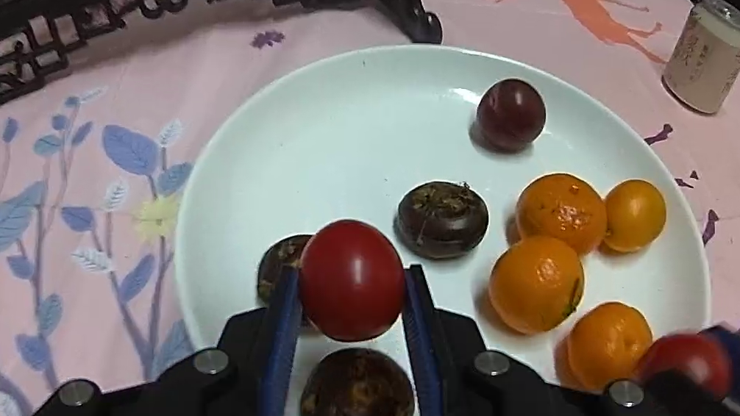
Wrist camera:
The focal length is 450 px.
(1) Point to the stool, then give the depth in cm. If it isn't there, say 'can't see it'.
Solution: can't see it
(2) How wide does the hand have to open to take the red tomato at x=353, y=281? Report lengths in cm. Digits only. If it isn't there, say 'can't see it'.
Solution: 2.7
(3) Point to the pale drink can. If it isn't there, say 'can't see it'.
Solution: x=706, y=56
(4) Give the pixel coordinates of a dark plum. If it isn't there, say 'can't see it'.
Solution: x=511, y=117
